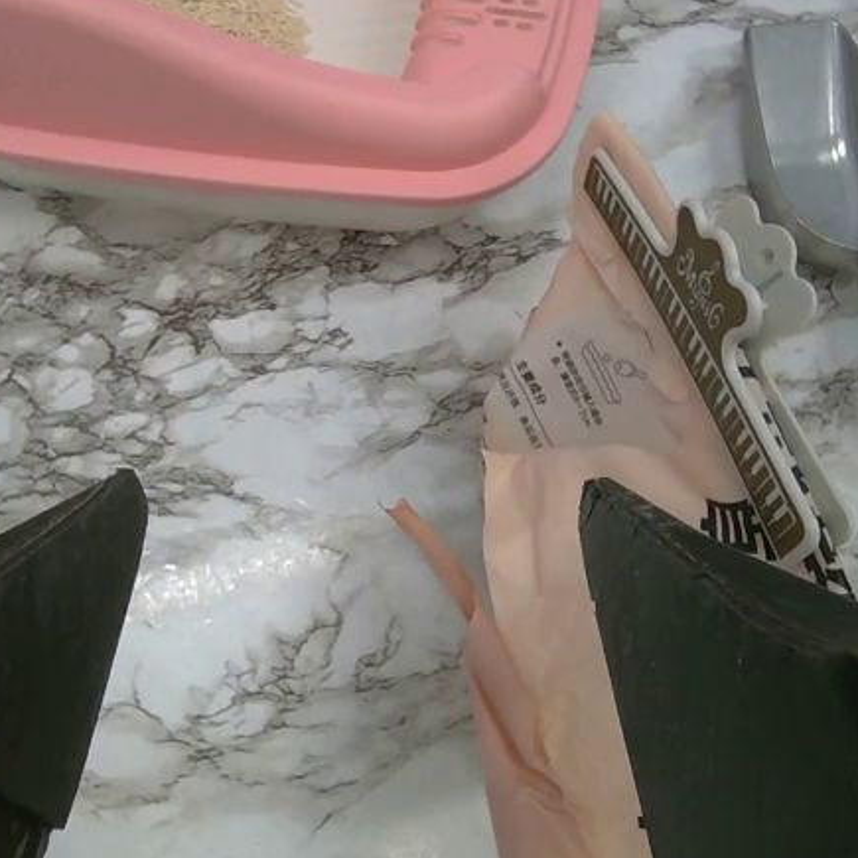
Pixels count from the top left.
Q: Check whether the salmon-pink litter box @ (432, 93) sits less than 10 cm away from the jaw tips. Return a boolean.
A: false
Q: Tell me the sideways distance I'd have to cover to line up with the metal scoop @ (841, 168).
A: 24.7 cm right
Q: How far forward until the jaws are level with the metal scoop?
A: 27.6 cm
